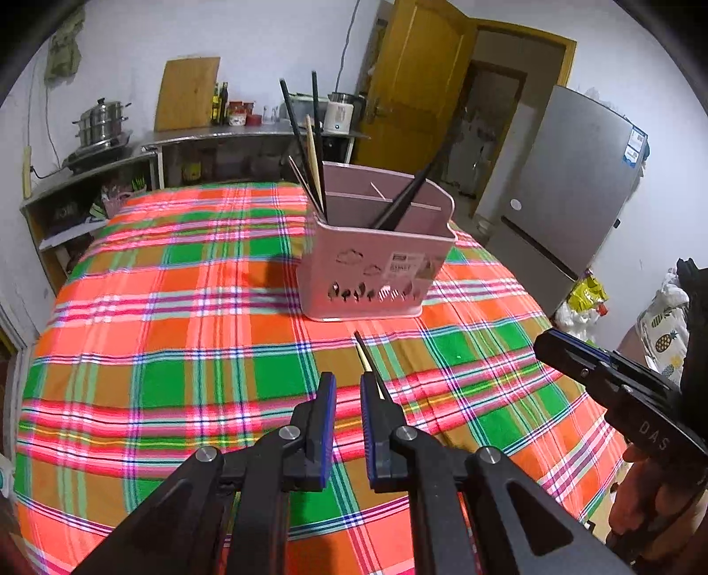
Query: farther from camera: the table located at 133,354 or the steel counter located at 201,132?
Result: the steel counter
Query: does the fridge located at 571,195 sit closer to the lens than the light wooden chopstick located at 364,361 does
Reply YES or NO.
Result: NO
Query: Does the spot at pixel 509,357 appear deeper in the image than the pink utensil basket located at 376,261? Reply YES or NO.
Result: YES
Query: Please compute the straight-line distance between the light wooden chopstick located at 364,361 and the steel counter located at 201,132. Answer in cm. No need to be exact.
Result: around 129 centimeters
